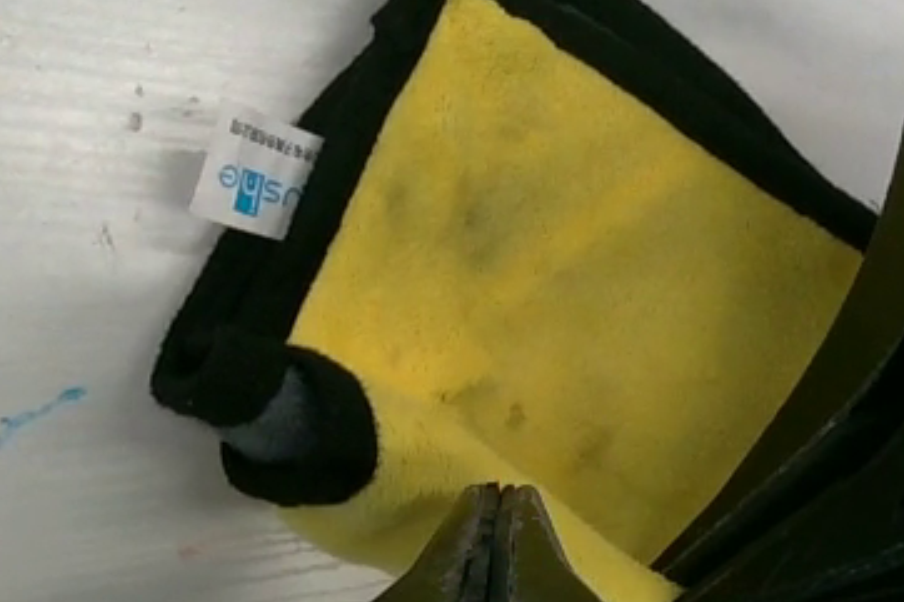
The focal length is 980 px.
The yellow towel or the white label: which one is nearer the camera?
the white label
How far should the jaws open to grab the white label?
1.8 cm
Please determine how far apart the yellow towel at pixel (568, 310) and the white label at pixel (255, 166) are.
7.3 cm
